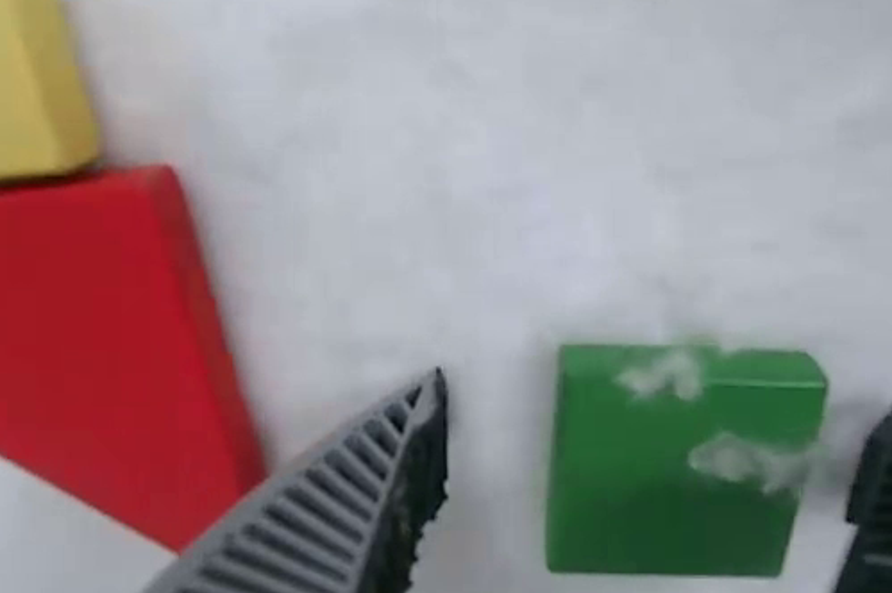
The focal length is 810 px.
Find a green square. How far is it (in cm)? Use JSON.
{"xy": [681, 459], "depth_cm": 11.1}
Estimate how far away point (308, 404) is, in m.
0.12
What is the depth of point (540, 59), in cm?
9.9
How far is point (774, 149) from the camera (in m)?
0.10
